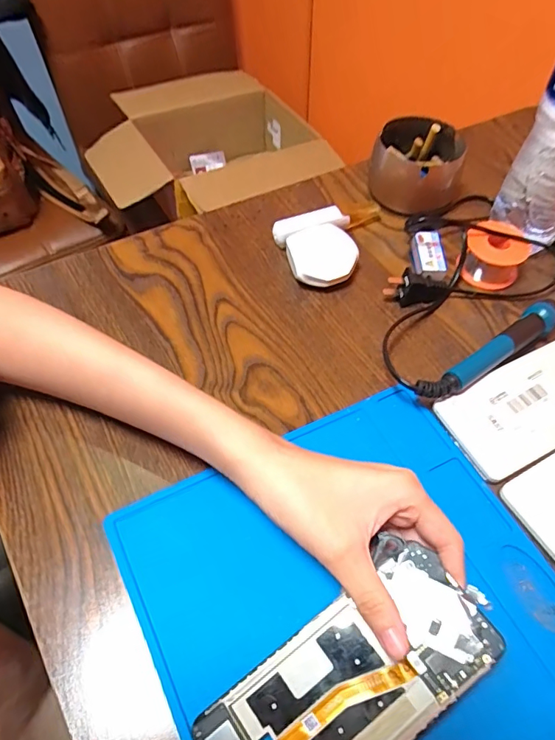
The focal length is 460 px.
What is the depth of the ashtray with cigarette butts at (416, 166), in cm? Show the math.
Edge pixels: (416, 116), (416, 215)
Actual size ≈ 9.6 cm
Size in the image = 215 − 116 = 99 px
Distance from the camera = focal length × actual size ÷ size in the image = 460 × 9.6 ÷ 99 = 44.6 cm
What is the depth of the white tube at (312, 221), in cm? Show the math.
Edge pixels: (273, 239), (348, 215)
Actual size ≈ 7.1 cm
Size in the image = √((348 − 273)² + (239 − 215)²) = 79 px
Distance from the camera = focal length × actual size ÷ size in the image = 460 × 7.1 ÷ 79 = 41.3 cm
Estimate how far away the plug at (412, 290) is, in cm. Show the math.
Edge pixels: (384, 291), (447, 290)
Actual size ≈ 5.2 cm
Size in the image = √((447 − 384)² + (291 − 290)²) = 63 px
Distance from the camera = focal length × actual size ÷ size in the image = 460 × 5.2 ÷ 63 = 38.0 cm
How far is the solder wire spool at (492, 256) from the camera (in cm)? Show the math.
Edge pixels: (494, 220), (494, 292)
Actual size ≈ 6.3 cm
Size in the image = 292 − 220 = 72 px
Distance from the camera = focal length × actual size ÷ size in the image = 460 × 6.3 ÷ 72 = 40.2 cm
